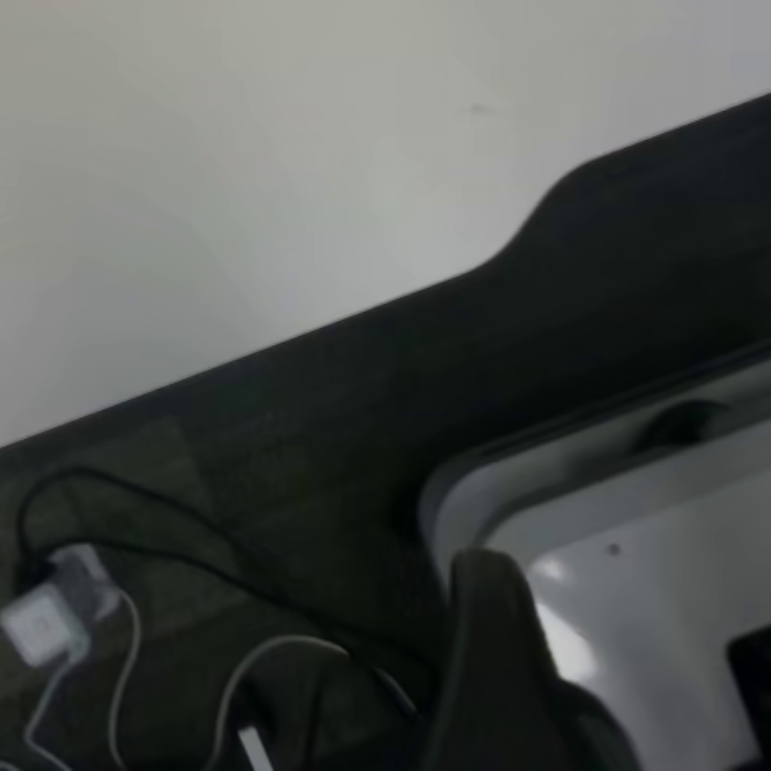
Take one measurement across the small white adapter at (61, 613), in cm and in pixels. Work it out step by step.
True span ≈ 14.6 cm
Endpoints: (21, 657), (103, 569)
Apparent span = √((103 - 21)² + (657 - 569)²) = 120 px
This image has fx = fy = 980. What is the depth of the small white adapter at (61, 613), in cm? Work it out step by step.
Distance from the camera = focal length · true span / apparent span = 980 · 14.6 / 120 = 119.2 cm
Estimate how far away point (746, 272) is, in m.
1.299
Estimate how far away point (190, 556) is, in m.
1.269
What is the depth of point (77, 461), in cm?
124.9
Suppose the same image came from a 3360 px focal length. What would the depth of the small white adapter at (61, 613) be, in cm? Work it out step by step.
Distance from the camera = focal length · true span / apparent span = 3360 · 14.6 / 120 = 408.8 cm
